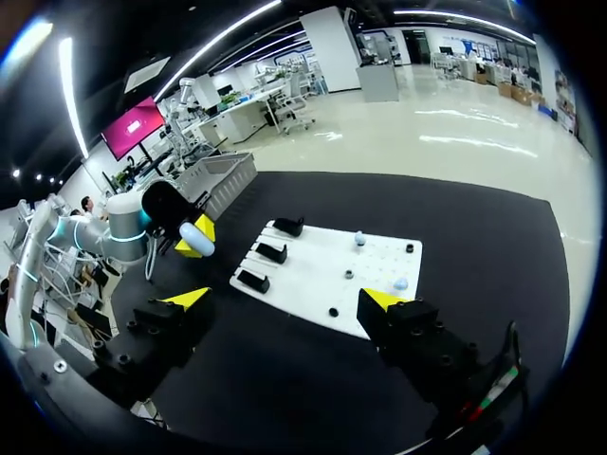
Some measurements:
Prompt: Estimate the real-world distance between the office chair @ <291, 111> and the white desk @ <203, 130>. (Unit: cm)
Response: 218.6

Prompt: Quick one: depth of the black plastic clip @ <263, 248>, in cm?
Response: 33.9

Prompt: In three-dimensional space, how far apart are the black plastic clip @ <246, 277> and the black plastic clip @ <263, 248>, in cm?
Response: 5.8

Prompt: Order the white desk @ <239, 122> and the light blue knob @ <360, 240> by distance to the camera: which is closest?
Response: light blue knob

